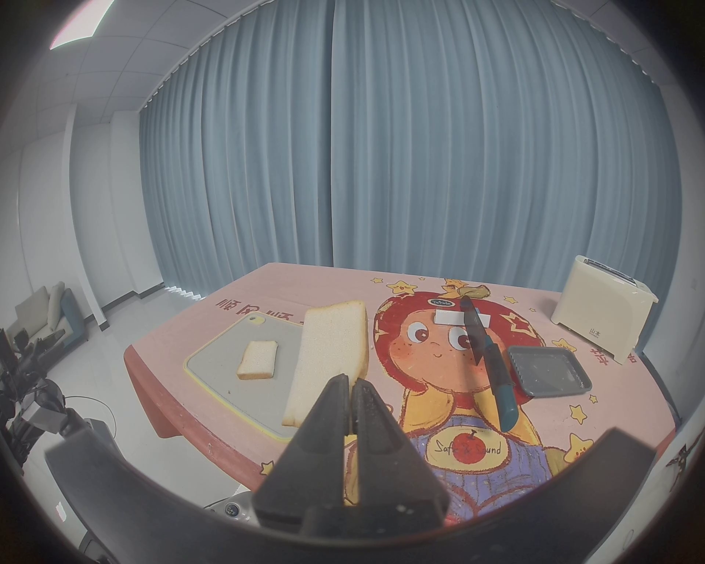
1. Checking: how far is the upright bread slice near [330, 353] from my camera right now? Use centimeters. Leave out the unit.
10.1
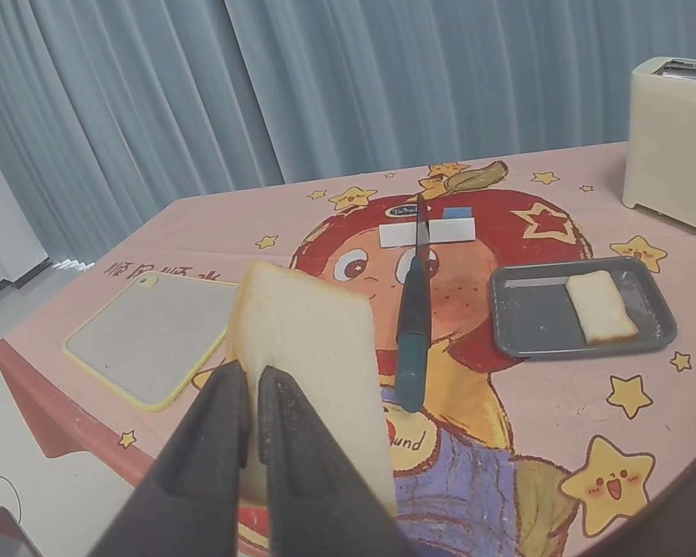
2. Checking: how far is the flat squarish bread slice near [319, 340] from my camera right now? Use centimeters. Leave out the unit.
10.7
